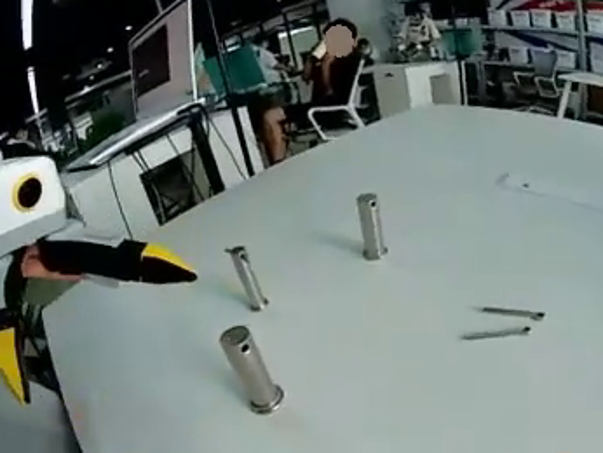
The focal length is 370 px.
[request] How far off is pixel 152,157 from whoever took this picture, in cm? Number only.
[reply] 187.9
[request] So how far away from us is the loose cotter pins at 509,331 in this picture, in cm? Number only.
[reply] 23.5
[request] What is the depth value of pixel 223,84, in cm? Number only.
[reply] 187.1
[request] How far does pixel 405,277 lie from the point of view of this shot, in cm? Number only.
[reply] 32.4
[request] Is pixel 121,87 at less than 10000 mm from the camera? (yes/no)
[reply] yes
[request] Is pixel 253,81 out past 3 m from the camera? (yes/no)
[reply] no
